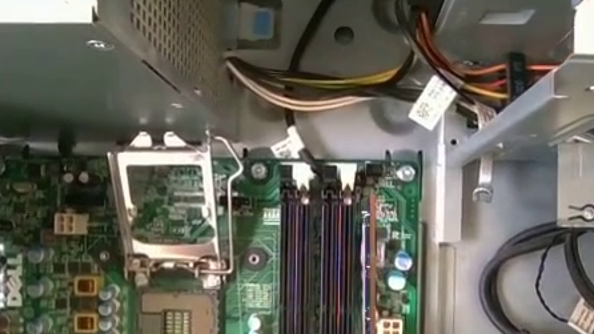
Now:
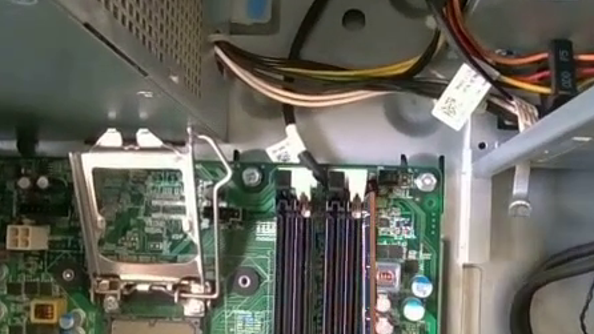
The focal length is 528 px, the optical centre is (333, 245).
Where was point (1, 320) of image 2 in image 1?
[49, 294]
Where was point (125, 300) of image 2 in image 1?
[153, 276]
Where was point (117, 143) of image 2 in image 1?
[148, 144]
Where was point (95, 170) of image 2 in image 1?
[128, 167]
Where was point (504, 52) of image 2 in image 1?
[470, 63]
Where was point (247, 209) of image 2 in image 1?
[255, 198]
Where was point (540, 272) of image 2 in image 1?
[504, 248]
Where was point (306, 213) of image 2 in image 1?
[306, 201]
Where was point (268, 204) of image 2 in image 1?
[273, 193]
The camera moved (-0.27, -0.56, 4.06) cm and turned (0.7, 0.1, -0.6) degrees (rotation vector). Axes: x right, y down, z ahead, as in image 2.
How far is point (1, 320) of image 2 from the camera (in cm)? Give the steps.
In image 1: (49, 294)
Lens distortion: small
Corrected for the turn = (49, 294) rotated by (-0.7, -0.1, 0.6) degrees = (47, 298)
Parallax in x = 47 - 1 = 46 px
Pixels from centre = 47 - 333 = -286 px
Depth = (focal length * move right - pixels from centre * move ahead) / parallax = (528 * (-0.27) - (-286) * 4.06) / 46 = (-142.56 - (-1161.16)) / 46 = 1018.6 / 46 = 22.1 cm
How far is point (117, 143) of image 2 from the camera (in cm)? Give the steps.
In image 1: (148, 144)
Lens distortion: small
Corrected for the turn = (148, 144) rotated by (-0.7, -0.1, 0.6) degrees = (148, 149)
Parallax in x = 148 - 117 = 31 px
Pixels from centre = 148 - 333 = -185 px
Depth = (focal length * move right - pixels from centre * move ahead) / parallax = (528 * (-0.27) - (-185) * 4.06) / 31 = (-142.56 - (-751.1)) / 31 = 608.54 / 31 = 19.6 cm
